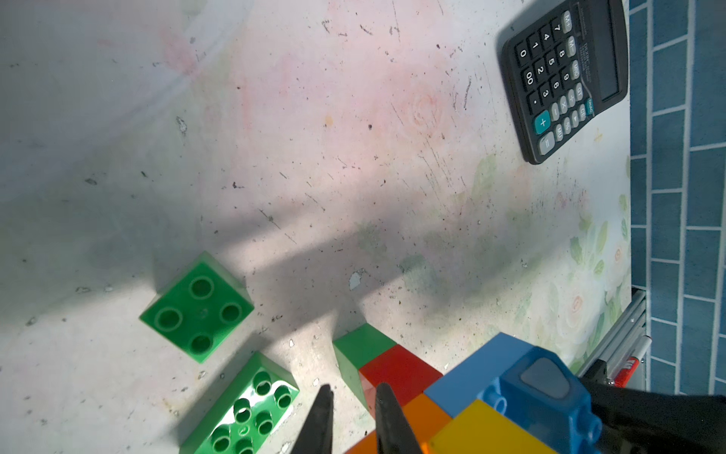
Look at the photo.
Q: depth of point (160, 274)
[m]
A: 0.134 m.
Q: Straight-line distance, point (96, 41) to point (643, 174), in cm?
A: 72.7 cm.
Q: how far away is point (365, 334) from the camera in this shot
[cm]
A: 18.7 cm.
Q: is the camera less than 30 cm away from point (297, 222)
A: Yes.
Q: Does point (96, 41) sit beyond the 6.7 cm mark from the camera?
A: Yes.
